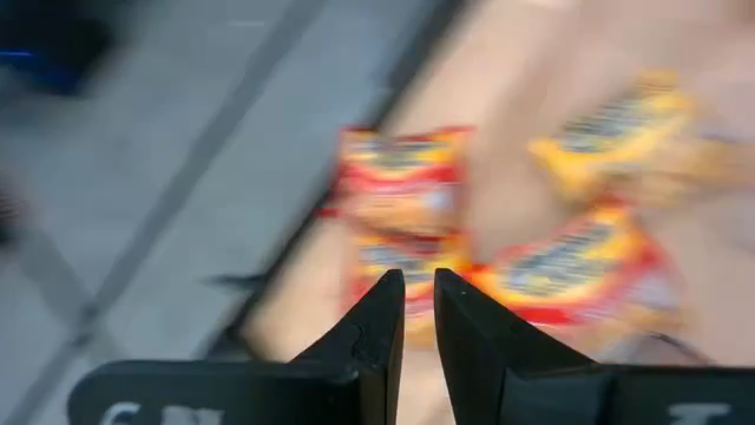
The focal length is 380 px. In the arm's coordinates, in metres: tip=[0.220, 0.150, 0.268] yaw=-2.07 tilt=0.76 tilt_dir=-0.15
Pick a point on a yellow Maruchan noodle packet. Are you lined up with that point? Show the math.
Yellow Maruchan noodle packet: pixel (583, 283)
Spot straight below the gripper: (484, 335)
Gap right in the image ≈ 0.082 m
Gap up in the image ≈ 0.033 m
Image right, in the arm's axes = (cos(yaw), sin(yaw)) = (cos(-2.07), sin(-2.07)) = (-0.479, -0.878)
Image up, in the arm's axes = (-sin(yaw), cos(yaw)) = (0.878, -0.479)
Move = gap right × image right + gap up × image up = 0.082 × (-0.479, -0.878) + 0.033 × (0.878, -0.479) = (-0.010, -0.088) m
Goal = tip + move = (0.220, 0.150) + (-0.010, -0.088) = (0.210, 0.062) m
Length of the move = √((-0.010)² + (-0.088)²) = 0.089 m
Lined up (within 0.02 m)? 0.089 ≥ 0.02, so no
